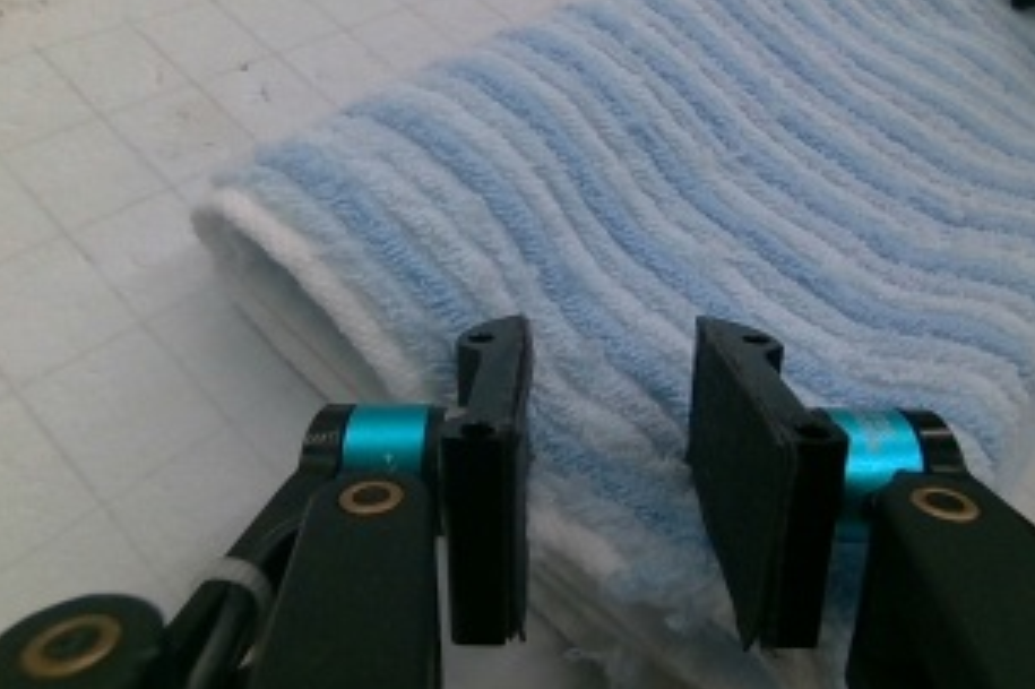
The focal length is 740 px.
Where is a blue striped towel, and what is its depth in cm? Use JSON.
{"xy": [775, 144], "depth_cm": 17.8}
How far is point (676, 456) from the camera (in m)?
0.100
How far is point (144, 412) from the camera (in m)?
0.111
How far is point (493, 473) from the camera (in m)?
0.071
